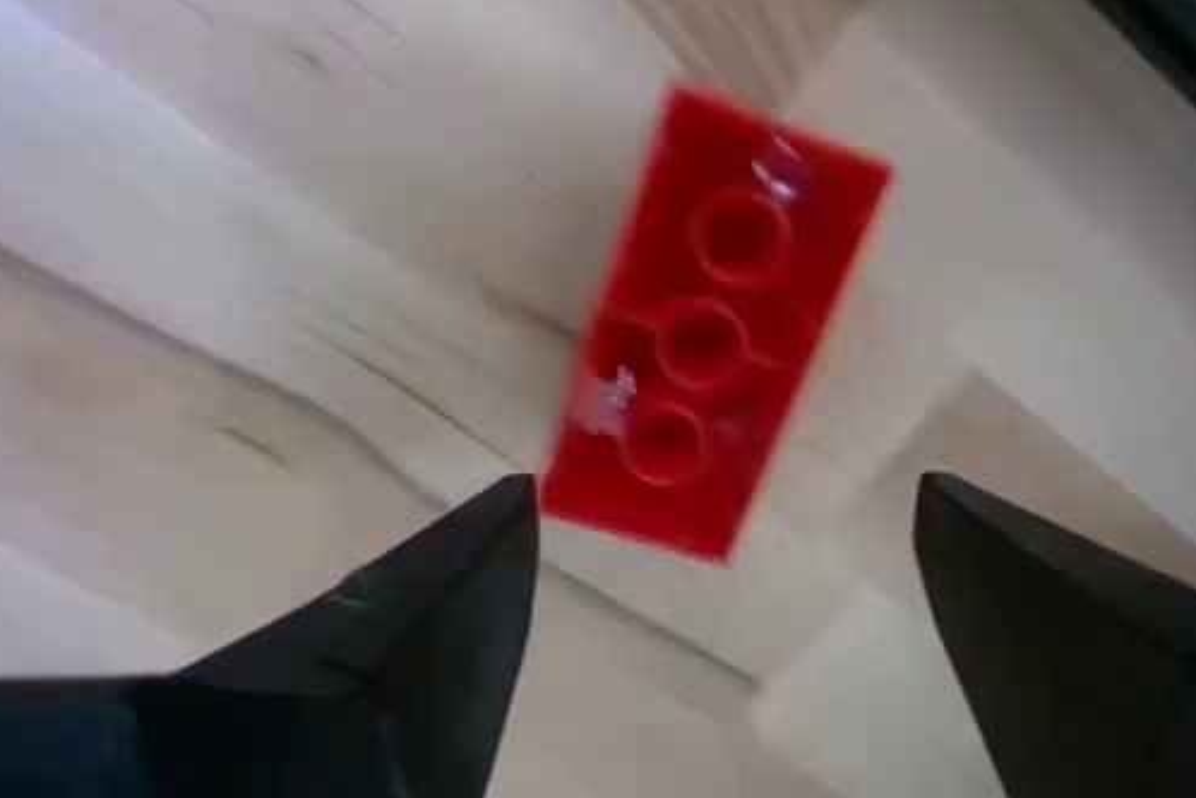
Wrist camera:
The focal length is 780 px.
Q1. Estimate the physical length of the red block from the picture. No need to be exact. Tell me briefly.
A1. It's 6 cm long.

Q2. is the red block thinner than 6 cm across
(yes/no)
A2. yes

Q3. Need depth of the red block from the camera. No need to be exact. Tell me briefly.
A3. The red block sits about 10 cm away.

